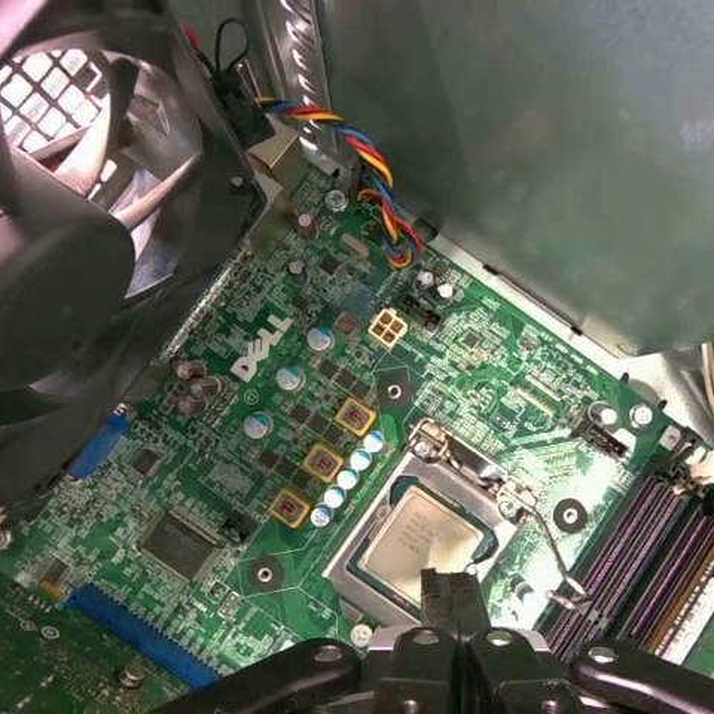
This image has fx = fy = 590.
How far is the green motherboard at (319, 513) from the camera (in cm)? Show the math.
Physical size ≈ 16.0 cm
Edge pixels: (199, 659), (499, 296)
Size in the image = √((499 - 199)² + (659 - 296)²) = 471 px
Distance = focal length × physical size / size in the image = 590 × 16.0 / 471 = 20.0 cm
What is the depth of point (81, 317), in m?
0.111
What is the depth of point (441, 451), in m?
0.199
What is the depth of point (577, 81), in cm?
10.3
